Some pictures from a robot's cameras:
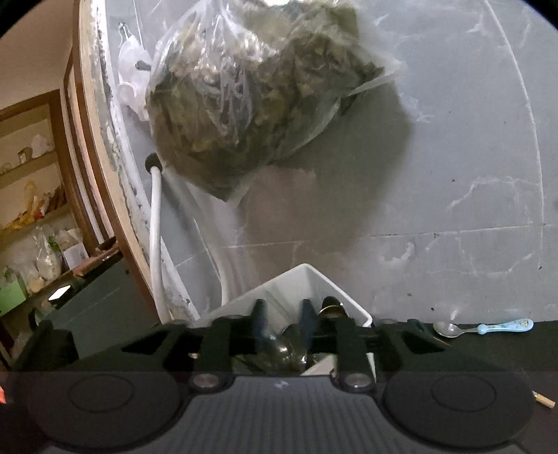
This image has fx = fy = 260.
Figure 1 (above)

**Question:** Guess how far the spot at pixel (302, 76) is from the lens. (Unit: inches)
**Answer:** 6.9 inches

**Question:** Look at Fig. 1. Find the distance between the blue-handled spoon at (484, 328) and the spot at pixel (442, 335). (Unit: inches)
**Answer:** 2.5 inches

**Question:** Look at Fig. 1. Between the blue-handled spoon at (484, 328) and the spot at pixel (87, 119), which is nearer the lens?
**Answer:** the blue-handled spoon at (484, 328)

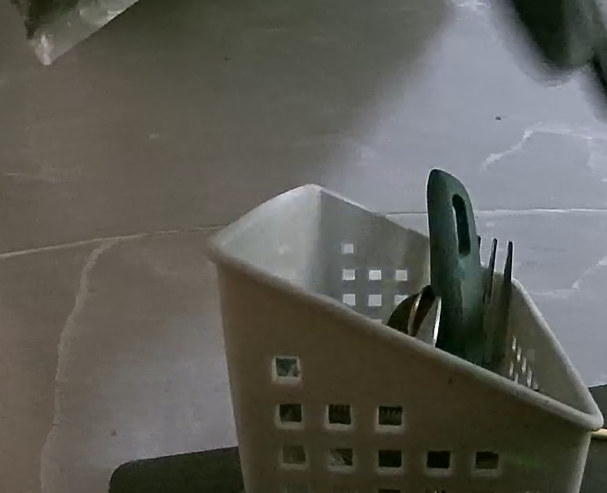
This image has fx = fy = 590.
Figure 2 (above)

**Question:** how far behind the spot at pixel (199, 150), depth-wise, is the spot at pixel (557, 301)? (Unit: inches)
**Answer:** 2.4 inches

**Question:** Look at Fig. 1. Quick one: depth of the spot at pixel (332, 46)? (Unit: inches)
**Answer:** 6.3 inches

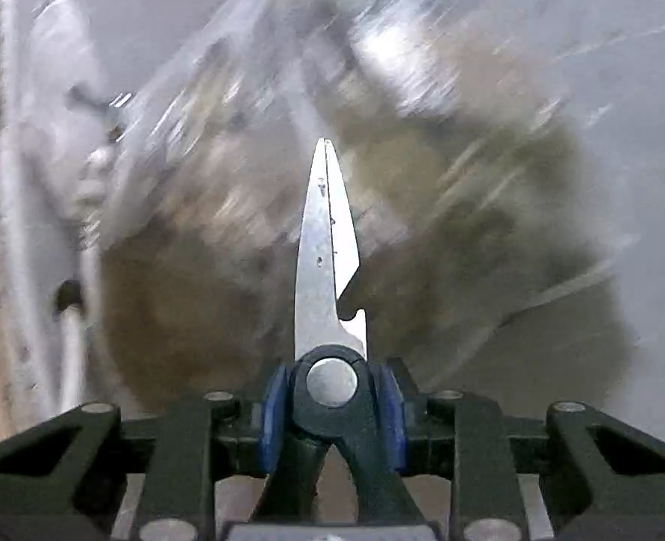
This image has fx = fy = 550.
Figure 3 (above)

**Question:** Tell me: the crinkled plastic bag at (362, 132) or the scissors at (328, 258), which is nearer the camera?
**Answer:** the scissors

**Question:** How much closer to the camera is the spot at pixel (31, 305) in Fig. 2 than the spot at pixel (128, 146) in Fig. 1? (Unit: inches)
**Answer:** 4.8 inches

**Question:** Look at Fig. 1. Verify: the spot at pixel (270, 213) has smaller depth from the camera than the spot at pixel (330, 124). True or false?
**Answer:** false

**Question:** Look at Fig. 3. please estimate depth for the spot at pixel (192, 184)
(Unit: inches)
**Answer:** 8.8 inches

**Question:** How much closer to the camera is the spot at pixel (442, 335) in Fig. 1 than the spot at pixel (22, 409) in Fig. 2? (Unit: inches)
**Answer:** 1.9 inches

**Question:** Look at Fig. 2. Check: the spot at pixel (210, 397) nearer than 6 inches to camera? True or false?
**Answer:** false

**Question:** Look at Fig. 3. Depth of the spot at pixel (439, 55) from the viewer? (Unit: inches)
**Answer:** 8.0 inches

